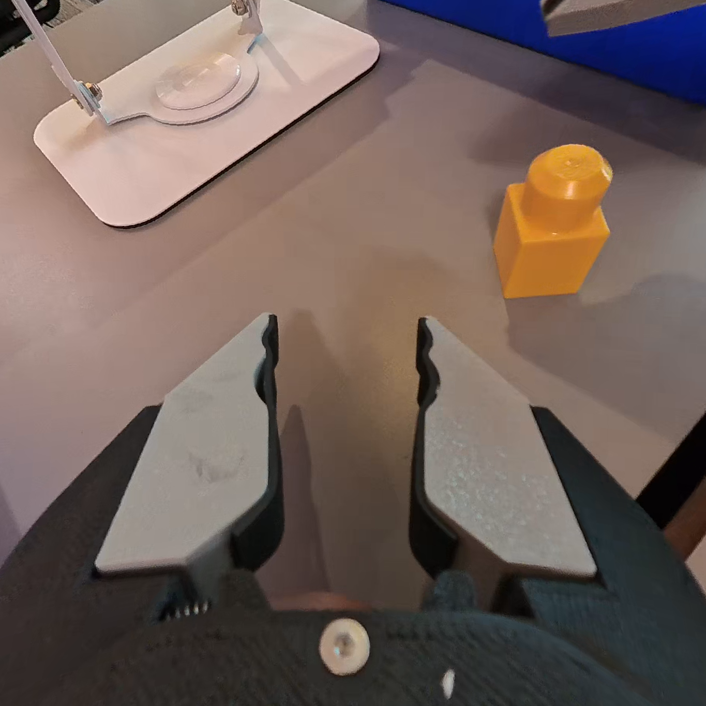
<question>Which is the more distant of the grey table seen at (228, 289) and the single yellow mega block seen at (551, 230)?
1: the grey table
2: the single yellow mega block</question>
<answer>1</answer>
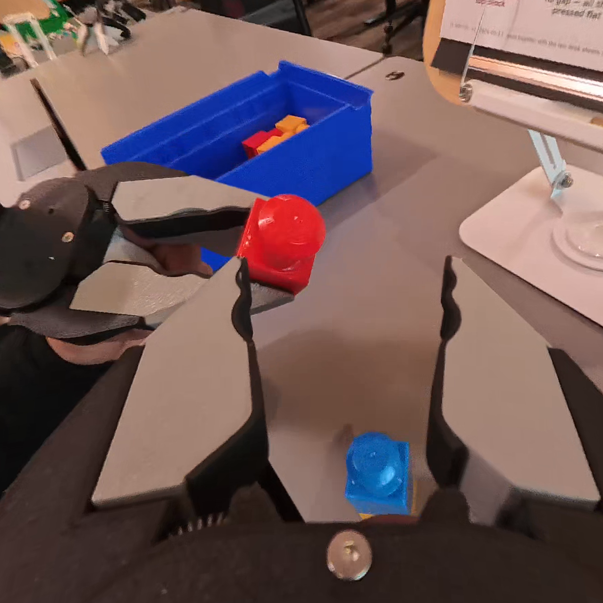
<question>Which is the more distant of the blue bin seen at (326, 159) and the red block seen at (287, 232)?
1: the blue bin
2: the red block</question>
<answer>1</answer>
